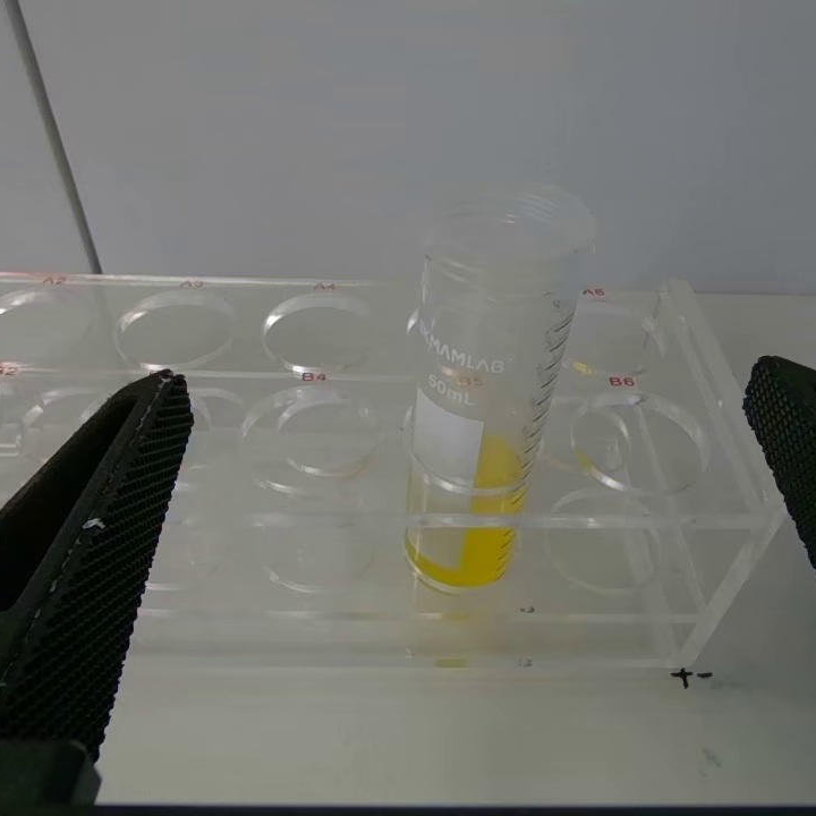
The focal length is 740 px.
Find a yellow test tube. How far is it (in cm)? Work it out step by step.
Pixel: (487, 397)
Edge pixels: (423, 373), (552, 401)
Size in pixels = √((552 - 423)² + (401 - 373)²) = 132 px
Actual size ≈ 2.6 cm
Distance from the camera = focal length × actual size / size in pixels = 740 × 2.6 / 132 = 14.6 cm
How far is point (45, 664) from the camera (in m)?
0.076
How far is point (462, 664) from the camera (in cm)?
20.0
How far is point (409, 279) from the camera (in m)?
0.323
